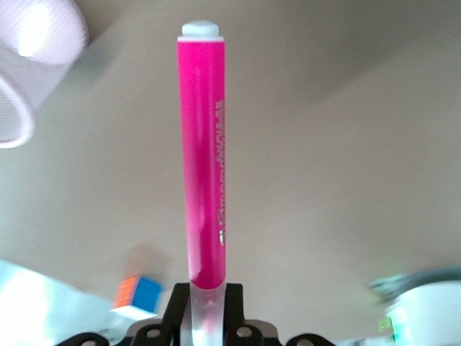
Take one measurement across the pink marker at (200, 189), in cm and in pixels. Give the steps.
True size ≈ 1.4 cm
Endpoints: (185, 189), (224, 189)
Apparent size = 224 − 185 = 39 px
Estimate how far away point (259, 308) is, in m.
0.77
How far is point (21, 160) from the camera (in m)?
0.44
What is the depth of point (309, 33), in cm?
25.0
